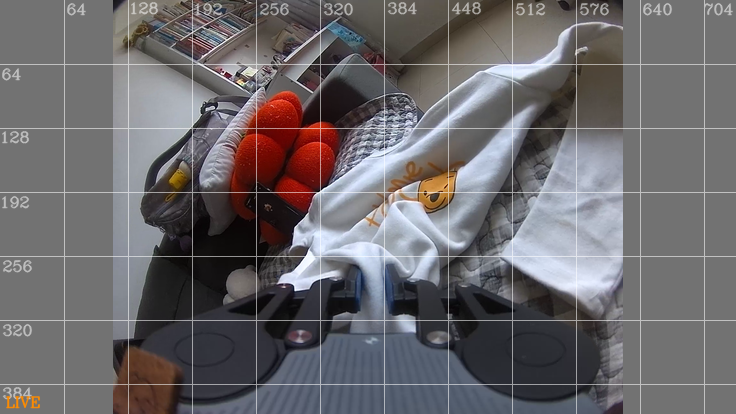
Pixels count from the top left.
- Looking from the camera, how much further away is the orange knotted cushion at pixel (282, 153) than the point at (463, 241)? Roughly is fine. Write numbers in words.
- thirty-six centimetres
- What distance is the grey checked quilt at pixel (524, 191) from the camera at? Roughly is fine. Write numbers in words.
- sixteen centimetres
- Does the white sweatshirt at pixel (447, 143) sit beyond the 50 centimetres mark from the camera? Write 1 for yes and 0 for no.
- 0
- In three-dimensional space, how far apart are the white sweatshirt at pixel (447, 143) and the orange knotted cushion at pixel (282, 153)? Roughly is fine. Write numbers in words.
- forty-four centimetres
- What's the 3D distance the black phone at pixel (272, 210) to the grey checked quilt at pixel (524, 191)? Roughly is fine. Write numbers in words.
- forty-eight centimetres
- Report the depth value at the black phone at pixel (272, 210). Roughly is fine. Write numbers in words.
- fifty centimetres
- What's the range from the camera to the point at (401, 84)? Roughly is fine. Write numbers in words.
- one hundred sixty-seven centimetres
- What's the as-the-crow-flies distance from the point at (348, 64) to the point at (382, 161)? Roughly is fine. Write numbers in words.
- forty-five centimetres
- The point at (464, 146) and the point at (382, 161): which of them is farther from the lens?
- the point at (382, 161)
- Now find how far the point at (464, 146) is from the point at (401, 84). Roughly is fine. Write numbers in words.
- one hundred seventy-five centimetres
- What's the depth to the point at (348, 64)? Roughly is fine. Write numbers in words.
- fifty-seven centimetres
